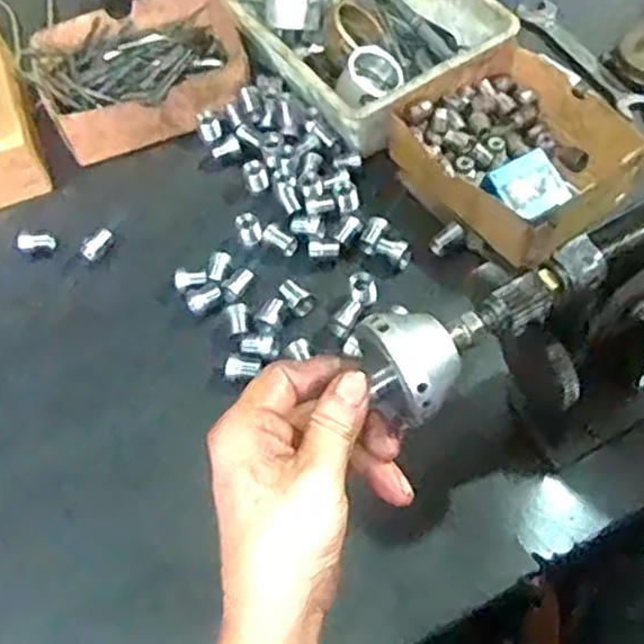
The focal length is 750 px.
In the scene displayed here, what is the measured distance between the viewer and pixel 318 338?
1.763 feet

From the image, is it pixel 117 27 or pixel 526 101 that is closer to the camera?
pixel 526 101

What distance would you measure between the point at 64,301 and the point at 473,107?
365 millimetres

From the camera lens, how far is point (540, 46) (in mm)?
705

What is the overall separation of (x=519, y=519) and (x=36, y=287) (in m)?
0.403

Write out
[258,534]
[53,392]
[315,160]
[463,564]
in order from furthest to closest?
[315,160], [53,392], [463,564], [258,534]

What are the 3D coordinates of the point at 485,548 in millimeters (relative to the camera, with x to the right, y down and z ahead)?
(102, 141, 452)

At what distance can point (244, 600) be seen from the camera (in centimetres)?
29.0

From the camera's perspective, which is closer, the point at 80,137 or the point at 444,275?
the point at 444,275

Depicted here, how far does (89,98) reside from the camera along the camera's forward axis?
658 millimetres

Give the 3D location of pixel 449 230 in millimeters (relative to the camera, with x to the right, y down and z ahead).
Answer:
(98, -69, 572)

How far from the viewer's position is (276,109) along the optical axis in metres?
0.653

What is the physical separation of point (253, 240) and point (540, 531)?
0.302m

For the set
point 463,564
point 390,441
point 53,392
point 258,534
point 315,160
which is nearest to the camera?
point 258,534

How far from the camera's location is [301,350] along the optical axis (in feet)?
1.711

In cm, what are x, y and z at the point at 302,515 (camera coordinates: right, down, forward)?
(-0.8, 7.7, 29.3)

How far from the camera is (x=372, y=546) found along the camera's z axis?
0.463m

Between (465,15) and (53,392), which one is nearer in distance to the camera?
(53,392)

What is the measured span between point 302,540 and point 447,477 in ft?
0.684

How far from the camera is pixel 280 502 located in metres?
0.293

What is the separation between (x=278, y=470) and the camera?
0.307 metres

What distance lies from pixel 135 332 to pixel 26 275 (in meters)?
0.105

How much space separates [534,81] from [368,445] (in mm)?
411
